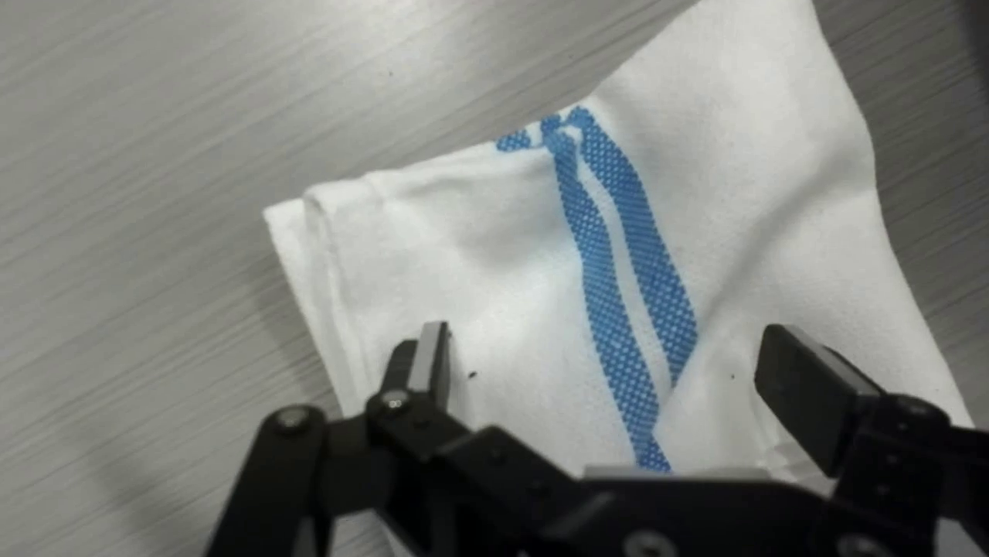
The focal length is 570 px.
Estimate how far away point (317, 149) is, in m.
0.180
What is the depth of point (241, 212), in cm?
18.2
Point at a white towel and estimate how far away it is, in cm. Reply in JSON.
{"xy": [661, 223], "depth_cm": 16.4}
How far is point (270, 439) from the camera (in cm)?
10.1
